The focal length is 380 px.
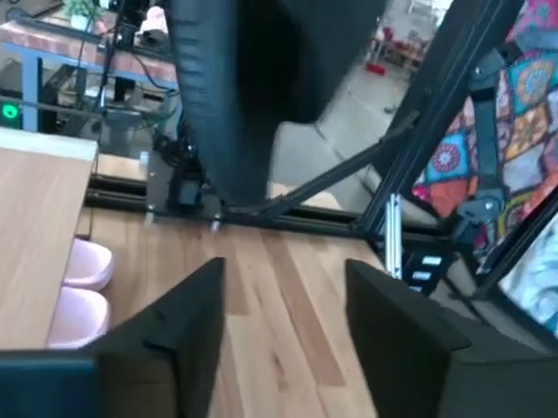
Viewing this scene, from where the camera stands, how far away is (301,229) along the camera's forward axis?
698 millimetres

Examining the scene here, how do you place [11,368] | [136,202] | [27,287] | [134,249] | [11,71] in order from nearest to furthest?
[11,368] → [27,287] → [134,249] → [136,202] → [11,71]

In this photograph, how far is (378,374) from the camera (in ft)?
0.279

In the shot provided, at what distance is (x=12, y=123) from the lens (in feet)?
5.618

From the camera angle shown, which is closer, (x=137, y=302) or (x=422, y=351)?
(x=422, y=351)

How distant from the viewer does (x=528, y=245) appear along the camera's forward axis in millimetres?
2313

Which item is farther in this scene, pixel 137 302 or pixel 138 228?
pixel 138 228

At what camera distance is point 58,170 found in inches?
14.08

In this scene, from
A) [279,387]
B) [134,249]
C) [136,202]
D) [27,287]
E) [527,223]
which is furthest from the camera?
[527,223]

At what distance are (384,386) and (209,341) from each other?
1.55 inches

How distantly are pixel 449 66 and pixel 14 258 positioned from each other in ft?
1.951

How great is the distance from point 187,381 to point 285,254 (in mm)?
562

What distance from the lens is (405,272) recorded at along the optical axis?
2.701ft

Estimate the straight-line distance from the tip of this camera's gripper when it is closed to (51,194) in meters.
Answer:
0.298

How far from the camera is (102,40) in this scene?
1437 mm

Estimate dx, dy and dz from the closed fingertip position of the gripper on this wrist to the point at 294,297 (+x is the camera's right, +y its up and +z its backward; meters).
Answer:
(0.018, -0.108, -0.431)

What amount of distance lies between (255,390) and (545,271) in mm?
2404

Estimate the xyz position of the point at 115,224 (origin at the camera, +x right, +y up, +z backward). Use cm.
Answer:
(-24.2, -2.3, -54.3)

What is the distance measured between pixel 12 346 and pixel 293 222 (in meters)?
0.524

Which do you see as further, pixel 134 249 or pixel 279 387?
pixel 134 249

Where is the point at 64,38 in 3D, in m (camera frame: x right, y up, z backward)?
(-0.807, 0.641, -1.365)

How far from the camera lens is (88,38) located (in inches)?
56.04

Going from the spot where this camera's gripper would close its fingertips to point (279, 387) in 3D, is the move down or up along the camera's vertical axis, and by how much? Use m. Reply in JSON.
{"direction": "down", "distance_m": 0.174}

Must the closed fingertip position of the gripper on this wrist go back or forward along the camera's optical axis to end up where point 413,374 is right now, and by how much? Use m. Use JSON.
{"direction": "back", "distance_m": 0.039}

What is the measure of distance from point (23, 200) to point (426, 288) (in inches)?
31.89

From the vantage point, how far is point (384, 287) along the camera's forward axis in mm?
87

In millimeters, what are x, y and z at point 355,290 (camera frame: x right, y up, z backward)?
(19, -21, -97)
